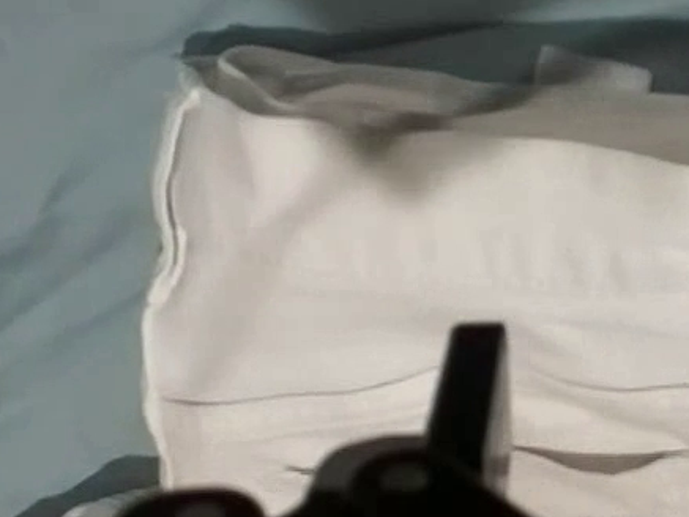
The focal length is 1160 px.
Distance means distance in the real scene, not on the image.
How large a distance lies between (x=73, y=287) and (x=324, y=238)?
110 millimetres

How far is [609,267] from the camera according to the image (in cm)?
25.0

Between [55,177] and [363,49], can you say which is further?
[55,177]

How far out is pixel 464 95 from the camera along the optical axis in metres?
0.289

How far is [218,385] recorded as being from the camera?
31.6 cm

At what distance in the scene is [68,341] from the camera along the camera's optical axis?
0.372 meters

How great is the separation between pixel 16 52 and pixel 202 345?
9.2 cm

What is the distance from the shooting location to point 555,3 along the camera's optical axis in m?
0.281

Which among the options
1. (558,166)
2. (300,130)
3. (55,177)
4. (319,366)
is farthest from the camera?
(55,177)

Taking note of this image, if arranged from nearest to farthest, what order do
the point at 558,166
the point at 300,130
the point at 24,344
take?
the point at 558,166
the point at 300,130
the point at 24,344

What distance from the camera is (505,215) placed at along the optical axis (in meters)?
0.255

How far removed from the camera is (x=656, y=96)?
0.278 metres

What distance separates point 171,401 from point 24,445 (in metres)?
0.093

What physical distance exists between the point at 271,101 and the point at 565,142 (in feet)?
0.244

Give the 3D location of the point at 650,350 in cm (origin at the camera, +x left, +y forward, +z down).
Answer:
(-7.1, 26.3, 2.2)

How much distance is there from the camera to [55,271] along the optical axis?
0.361 metres

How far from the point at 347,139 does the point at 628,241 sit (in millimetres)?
68

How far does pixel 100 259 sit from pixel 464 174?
136mm

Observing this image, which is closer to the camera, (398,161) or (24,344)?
(398,161)

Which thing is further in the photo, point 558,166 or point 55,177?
point 55,177

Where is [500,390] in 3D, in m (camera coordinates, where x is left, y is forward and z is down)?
(-0.019, 0.139, 0.016)

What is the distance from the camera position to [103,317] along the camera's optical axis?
363 millimetres

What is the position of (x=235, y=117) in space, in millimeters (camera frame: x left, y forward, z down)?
(24, 278, -32)
